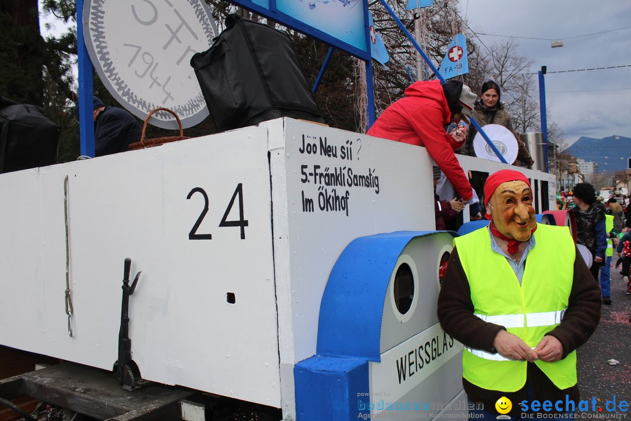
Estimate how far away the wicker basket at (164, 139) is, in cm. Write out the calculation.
Opposite edges: (129, 146), (183, 132)
Actual size ≈ 28.2 cm
Apparent size = √((183 - 129)² + (146 - 132)²) = 56 px
Focal length ≈ 470 px
Depth = focal length × actual size / apparent size = 470 × 28.2 / 56 = 236.7 cm
